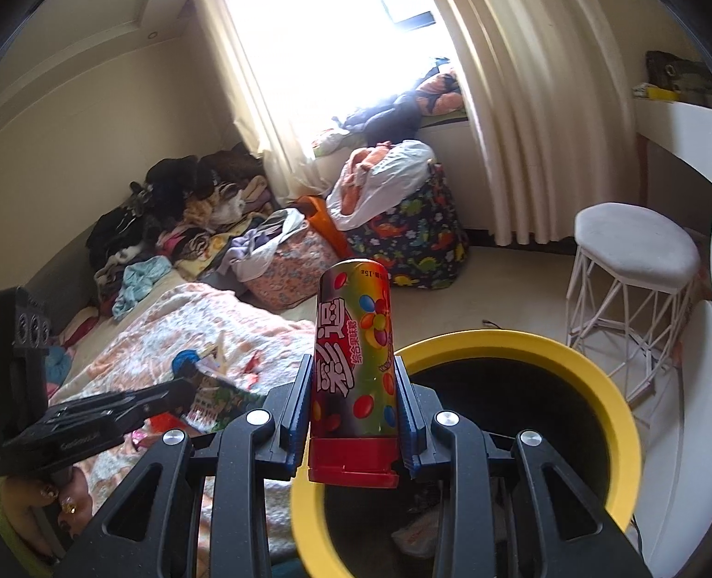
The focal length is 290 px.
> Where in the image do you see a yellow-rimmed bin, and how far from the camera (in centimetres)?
column 466, row 346, 26 cm
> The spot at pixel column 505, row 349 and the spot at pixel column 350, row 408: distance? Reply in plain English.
I get 21 cm.
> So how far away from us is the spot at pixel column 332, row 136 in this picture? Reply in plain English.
155 cm or so.
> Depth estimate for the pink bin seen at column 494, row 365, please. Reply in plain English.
The camera can't see the pink bin from here.
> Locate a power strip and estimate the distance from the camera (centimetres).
No power strip in view, so I can't say.
